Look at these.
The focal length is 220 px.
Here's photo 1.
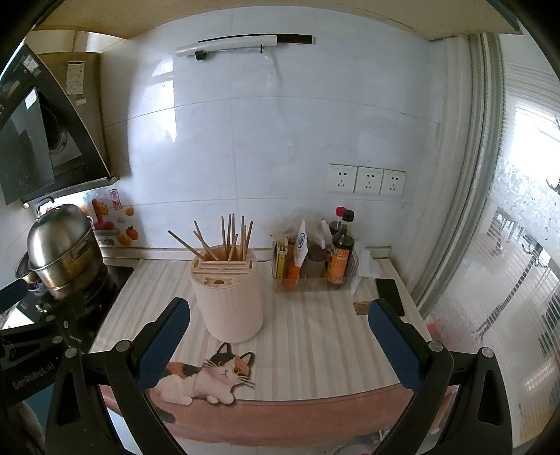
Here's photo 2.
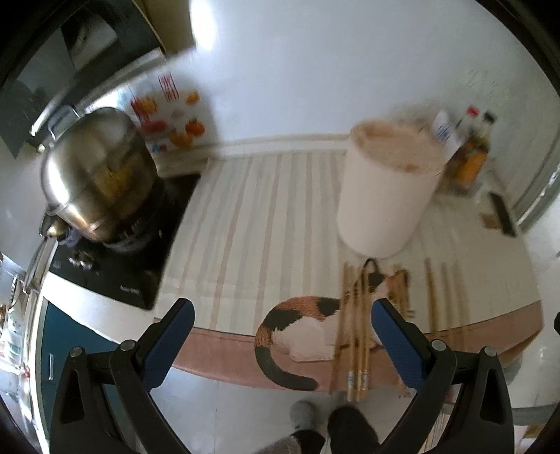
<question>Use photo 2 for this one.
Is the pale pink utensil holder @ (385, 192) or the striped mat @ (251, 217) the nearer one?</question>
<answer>the pale pink utensil holder</answer>
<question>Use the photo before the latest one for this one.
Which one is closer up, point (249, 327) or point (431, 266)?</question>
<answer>point (249, 327)</answer>
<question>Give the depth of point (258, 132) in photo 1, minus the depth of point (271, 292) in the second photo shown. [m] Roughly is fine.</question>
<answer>0.17 meters</answer>
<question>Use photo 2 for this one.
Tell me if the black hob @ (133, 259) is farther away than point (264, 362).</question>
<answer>yes</answer>
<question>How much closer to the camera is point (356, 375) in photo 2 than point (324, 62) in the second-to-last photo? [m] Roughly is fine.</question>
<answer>0.14 meters</answer>
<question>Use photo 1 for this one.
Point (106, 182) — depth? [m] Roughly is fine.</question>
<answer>approximately 0.47 meters</answer>
